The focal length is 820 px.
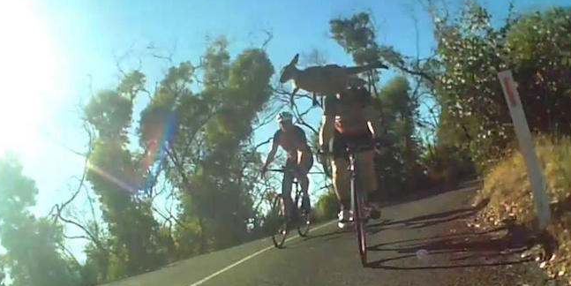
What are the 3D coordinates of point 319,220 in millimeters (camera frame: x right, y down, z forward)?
(1193, 2748, 29208)

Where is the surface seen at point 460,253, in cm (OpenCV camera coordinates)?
(192, 122, 905)

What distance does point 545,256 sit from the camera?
24.9ft

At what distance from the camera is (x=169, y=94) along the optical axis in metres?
48.5

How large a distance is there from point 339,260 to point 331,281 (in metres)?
1.56

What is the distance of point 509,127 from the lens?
1553 cm

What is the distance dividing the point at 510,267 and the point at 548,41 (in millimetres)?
9916

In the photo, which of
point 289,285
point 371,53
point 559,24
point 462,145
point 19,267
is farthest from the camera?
point 371,53

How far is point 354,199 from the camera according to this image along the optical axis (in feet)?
31.4

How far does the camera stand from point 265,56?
48181 mm

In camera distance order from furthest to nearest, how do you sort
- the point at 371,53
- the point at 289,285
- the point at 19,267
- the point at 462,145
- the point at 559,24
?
the point at 371,53 > the point at 19,267 > the point at 462,145 > the point at 559,24 > the point at 289,285

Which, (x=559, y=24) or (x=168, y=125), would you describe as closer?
(x=559, y=24)

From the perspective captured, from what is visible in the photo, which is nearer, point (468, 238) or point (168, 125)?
point (468, 238)

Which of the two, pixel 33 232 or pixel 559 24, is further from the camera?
pixel 33 232

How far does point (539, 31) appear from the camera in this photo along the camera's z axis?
1671 centimetres

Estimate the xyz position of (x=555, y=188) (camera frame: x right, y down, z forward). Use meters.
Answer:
(3.23, 0.54, 9.87)

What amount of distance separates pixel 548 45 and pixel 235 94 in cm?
3285

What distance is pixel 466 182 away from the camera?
33037 millimetres

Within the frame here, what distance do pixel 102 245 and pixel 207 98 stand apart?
1074cm

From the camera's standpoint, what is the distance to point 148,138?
1889 inches

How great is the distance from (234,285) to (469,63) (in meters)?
9.15

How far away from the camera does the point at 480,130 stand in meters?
16.3

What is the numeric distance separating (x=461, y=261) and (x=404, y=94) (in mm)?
46872
